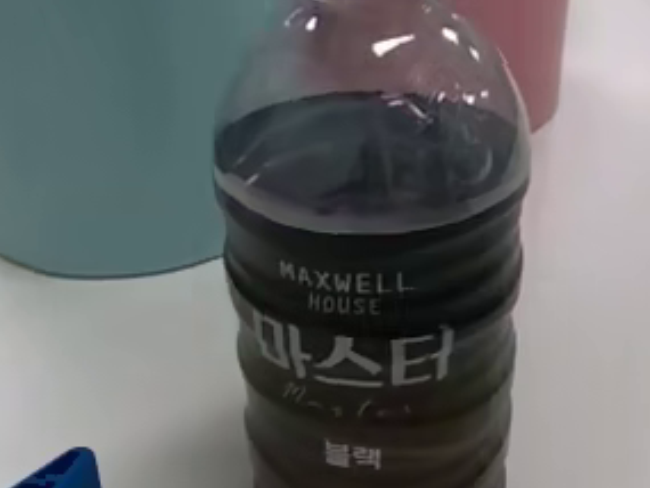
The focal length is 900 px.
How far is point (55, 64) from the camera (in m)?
0.311
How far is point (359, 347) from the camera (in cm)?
18.3
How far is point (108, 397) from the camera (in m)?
0.302
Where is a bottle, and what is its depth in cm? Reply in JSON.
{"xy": [372, 181], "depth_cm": 16.8}
